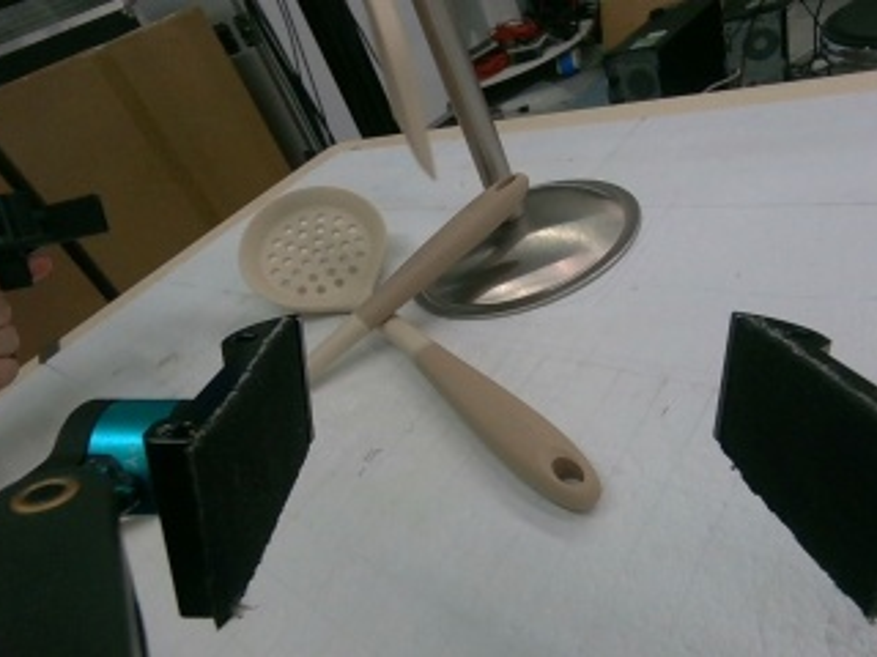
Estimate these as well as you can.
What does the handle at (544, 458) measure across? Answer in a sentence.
Measured across, the handle at (544, 458) comes to 2.1 centimetres.
